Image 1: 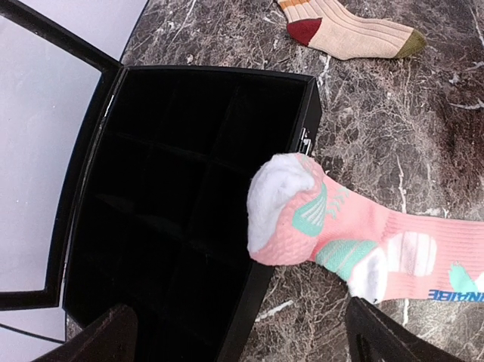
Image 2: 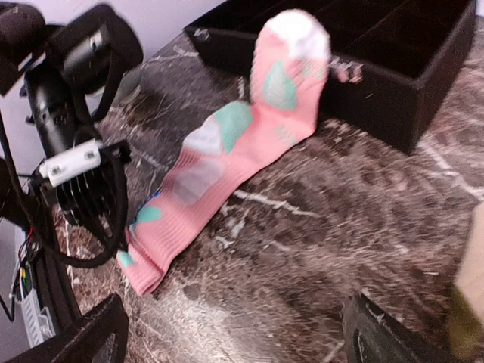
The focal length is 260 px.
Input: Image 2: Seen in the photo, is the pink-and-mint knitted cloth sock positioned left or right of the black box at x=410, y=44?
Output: left
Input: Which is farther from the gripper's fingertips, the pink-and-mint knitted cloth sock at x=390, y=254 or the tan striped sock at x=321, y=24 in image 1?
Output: tan striped sock
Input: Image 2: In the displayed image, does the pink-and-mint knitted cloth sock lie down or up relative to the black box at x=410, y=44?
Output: down
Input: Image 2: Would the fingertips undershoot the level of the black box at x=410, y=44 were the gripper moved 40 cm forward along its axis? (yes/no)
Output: no
